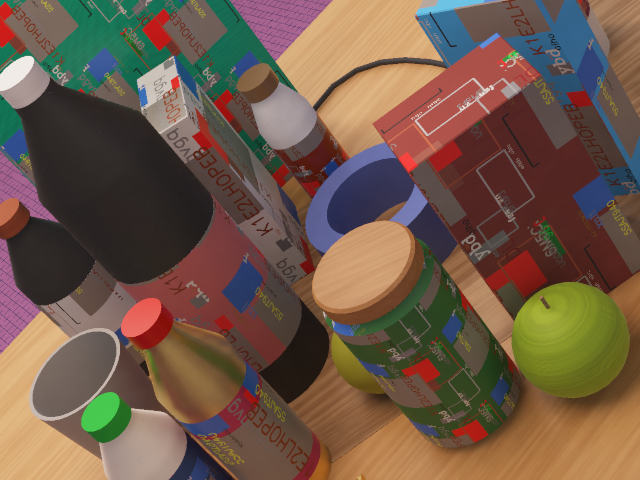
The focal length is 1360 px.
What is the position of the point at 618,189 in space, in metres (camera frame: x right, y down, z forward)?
(0.207, -0.035, 0.942)

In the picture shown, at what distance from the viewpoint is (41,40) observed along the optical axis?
3.337 feet

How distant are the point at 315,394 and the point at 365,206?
0.167 meters

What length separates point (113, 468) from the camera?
87.2cm

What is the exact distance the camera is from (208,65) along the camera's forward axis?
109.8cm

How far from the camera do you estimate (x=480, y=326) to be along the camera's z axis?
2.762ft

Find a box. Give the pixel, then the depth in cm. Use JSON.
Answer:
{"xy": [511, 177], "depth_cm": 81.9}

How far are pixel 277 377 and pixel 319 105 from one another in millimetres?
335

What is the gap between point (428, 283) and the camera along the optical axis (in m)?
0.795

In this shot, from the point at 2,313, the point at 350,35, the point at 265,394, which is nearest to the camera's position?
the point at 265,394

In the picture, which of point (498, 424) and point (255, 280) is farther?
point (255, 280)

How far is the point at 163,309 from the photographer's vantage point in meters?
0.827

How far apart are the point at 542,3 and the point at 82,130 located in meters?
0.296

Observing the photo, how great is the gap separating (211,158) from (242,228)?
0.069m

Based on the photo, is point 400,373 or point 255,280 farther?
point 255,280

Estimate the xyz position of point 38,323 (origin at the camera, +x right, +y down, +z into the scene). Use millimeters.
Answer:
(-256, 76, 1238)

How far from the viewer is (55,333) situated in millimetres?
1212

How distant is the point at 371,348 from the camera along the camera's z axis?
805 mm
